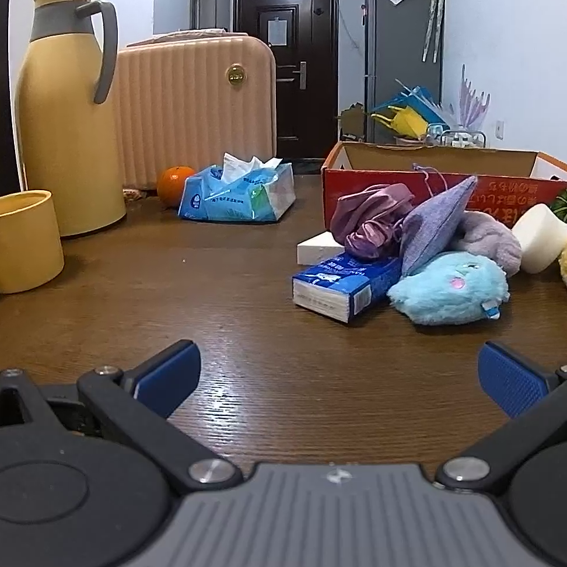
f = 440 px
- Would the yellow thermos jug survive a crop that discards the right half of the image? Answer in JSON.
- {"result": "yes"}
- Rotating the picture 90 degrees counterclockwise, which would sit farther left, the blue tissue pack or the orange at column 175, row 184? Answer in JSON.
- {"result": "the orange"}
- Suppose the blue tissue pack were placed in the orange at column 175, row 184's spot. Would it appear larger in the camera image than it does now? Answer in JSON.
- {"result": "no"}
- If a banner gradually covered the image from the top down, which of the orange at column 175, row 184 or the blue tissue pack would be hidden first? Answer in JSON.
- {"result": "the orange"}
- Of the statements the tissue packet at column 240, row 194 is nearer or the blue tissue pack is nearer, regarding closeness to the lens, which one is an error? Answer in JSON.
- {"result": "the tissue packet is nearer"}
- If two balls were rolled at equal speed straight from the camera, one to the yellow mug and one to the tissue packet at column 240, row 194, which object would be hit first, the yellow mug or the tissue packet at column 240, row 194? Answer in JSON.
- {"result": "the yellow mug"}
